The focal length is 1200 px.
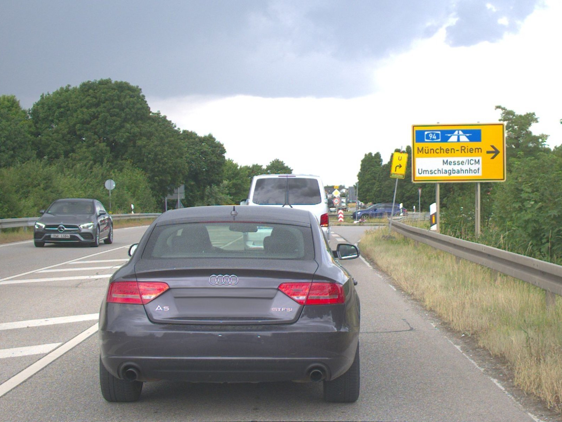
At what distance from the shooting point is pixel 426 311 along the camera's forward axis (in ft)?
51.0

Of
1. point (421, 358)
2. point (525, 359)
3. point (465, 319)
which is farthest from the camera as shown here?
point (465, 319)

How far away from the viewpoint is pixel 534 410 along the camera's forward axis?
8365mm

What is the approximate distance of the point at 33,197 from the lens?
180 feet

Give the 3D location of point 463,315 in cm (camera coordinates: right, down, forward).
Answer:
(207, 117, 1364)

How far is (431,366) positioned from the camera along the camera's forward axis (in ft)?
34.5

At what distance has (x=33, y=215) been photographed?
1935 inches

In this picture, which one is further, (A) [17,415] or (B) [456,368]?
(B) [456,368]

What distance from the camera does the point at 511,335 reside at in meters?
11.3

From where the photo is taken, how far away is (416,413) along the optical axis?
8.33m

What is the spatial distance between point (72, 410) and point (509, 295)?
7.40 metres

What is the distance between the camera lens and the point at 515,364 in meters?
10.3

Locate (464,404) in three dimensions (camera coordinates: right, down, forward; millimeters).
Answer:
(1321, 1385, 8649)

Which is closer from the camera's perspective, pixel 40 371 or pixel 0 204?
pixel 40 371

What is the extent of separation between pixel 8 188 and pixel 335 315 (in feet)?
137

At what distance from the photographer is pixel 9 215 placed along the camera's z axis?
156 ft

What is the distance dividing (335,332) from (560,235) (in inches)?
578

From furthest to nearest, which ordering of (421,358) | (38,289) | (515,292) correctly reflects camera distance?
1. (38,289)
2. (515,292)
3. (421,358)

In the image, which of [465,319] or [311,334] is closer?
[311,334]

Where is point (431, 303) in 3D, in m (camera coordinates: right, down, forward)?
(2.06, 1.26, 16.49)

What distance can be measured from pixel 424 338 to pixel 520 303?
1702 mm

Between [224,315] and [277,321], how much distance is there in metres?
0.34

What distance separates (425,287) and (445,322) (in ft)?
12.6
